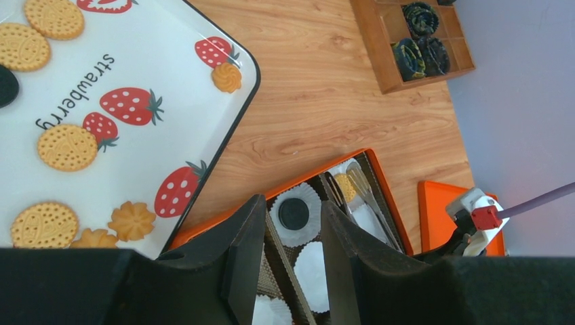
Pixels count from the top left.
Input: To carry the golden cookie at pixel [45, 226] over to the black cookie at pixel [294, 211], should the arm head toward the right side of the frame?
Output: yes
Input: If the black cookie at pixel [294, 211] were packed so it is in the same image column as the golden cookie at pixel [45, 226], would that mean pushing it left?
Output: yes
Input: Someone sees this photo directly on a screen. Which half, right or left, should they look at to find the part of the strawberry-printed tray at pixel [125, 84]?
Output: left
